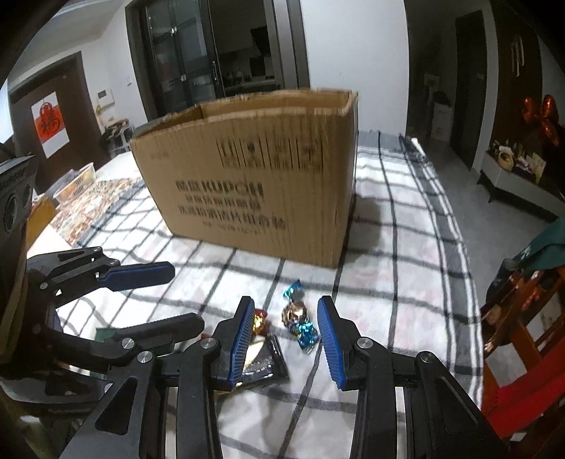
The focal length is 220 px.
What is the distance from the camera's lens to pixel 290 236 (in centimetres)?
19.8

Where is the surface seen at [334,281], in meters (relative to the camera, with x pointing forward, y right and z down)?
(0.206, 0.047, 0.037)

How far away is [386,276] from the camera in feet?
0.654

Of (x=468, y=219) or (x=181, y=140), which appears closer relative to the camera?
(x=181, y=140)

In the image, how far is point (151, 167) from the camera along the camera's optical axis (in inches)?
7.58

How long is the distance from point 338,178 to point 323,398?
16.0 centimetres

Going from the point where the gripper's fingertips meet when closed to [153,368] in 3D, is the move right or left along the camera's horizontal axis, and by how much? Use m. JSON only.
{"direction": "left", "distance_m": 0.049}

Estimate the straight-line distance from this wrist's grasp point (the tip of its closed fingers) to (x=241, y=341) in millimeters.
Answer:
49

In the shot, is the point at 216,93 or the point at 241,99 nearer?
the point at 241,99

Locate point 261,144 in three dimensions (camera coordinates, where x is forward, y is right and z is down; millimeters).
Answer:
(138, -17, -68)

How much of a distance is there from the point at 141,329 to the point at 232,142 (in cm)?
13.5

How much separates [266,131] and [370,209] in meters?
0.194

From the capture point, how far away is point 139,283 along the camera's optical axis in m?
0.129

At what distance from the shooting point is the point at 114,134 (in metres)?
1.443

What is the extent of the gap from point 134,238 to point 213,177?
0.748 feet

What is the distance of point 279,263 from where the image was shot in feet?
0.754

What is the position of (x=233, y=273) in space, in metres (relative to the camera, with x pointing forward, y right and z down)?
(0.227, -0.055, 0.032)

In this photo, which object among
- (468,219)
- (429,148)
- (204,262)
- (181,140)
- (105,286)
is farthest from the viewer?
(429,148)

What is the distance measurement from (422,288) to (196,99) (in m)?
1.954

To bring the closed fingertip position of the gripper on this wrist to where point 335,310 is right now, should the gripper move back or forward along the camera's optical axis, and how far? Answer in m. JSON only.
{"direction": "back", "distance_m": 0.026}

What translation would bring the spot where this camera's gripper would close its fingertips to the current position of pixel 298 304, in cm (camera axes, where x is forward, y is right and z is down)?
(4.7, 0.9, 1.4)

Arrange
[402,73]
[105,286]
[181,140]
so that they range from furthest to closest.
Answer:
1. [402,73]
2. [181,140]
3. [105,286]

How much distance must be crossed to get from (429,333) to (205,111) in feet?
1.293

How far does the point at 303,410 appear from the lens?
12.5 cm

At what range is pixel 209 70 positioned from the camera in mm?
1188

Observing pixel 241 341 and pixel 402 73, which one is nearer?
pixel 241 341

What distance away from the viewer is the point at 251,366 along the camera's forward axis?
147 millimetres
